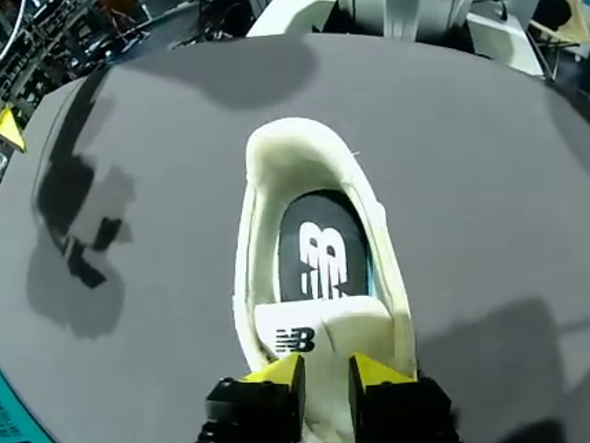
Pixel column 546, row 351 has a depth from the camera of 15.2 cm.
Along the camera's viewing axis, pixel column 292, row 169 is 15.1 cm out.
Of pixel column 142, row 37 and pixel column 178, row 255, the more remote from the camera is pixel column 142, row 37.
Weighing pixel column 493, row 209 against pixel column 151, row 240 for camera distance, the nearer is pixel column 493, row 209.
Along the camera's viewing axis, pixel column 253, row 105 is 29.2 cm out.
